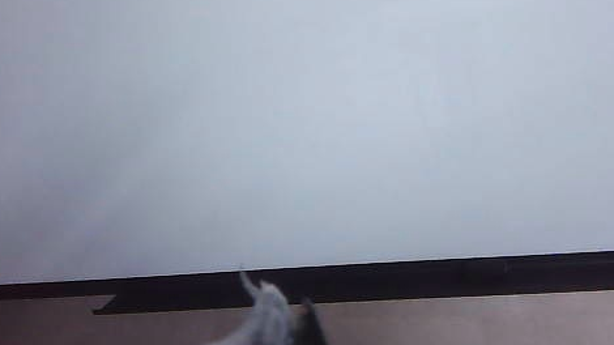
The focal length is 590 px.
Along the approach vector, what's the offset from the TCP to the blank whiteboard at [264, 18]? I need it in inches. about 12.7 in
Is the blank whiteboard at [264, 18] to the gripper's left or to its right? left
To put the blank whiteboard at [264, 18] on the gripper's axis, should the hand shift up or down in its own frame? down
